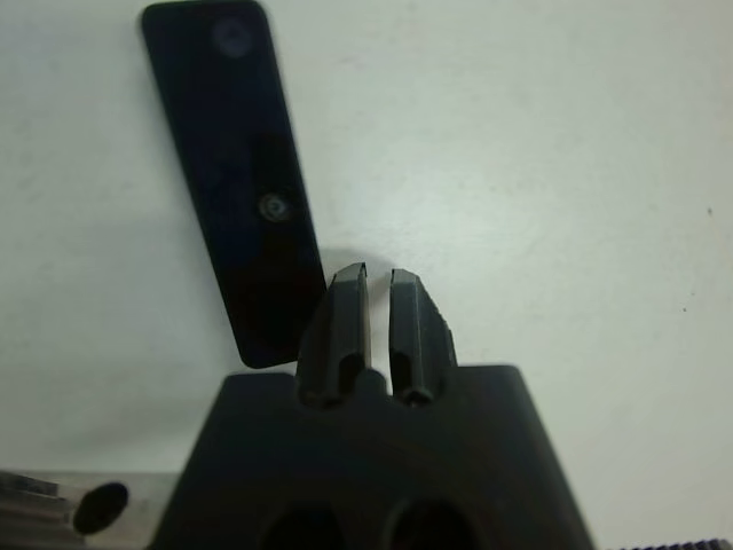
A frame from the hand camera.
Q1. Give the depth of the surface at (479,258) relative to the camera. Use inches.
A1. around 5.0 inches

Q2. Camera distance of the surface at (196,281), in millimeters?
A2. around 109 millimeters

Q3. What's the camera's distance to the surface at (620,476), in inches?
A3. around 7.6 inches

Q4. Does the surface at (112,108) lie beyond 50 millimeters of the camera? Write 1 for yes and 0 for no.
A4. 1

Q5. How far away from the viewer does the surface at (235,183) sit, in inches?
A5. around 3.9 inches

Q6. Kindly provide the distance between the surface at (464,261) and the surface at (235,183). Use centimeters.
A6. around 8.1 centimeters

